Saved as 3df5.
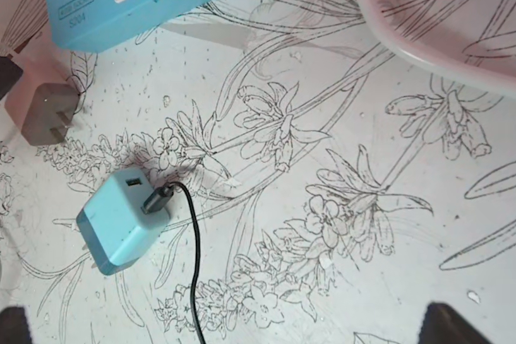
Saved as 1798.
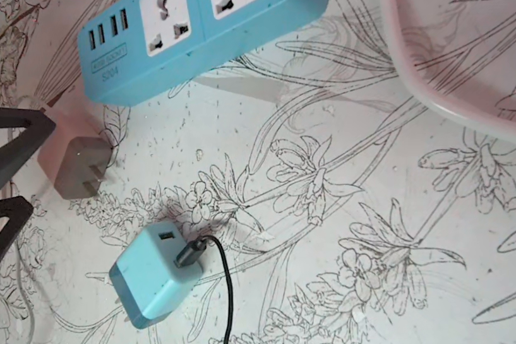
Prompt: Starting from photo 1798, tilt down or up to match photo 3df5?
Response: down

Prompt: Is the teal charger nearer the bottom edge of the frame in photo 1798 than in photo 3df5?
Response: yes

